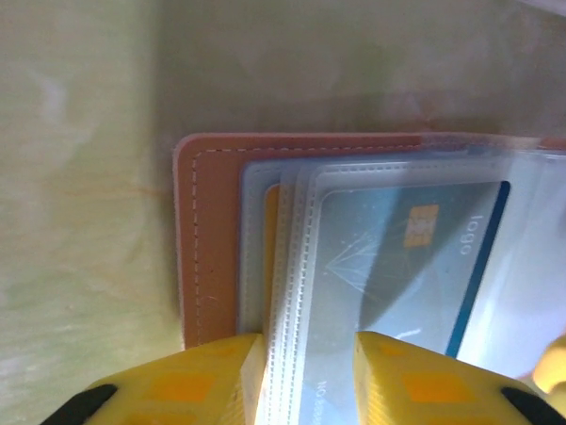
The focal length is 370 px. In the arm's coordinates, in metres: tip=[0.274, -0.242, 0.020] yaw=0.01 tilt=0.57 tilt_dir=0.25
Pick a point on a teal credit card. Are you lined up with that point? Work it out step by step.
Teal credit card: pixel (402, 253)
Spot straight below the gripper: (305, 326)
Error right in the image ≈ 0.022 m
Error up in the image ≈ 0.020 m
Image right, in the arm's axes = (cos(yaw), sin(yaw)) = (cos(0.01), sin(0.01)) = (1.000, 0.010)
Image up, in the arm's axes = (-sin(yaw), cos(yaw)) = (-0.010, 1.000)
Move = error right * image right + error up * image up = 0.022 * (1.000, 0.010) + 0.020 * (-0.010, 1.000) = (0.022, 0.020) m
Goal = tip + move = (0.274, -0.242) + (0.022, 0.020) = (0.296, -0.222) m
Distance to move = sqrt(0.022^2 + 0.020^2) = 0.030 m
Lined up (within 0.02 m)? 0.030 >= 0.02, so no
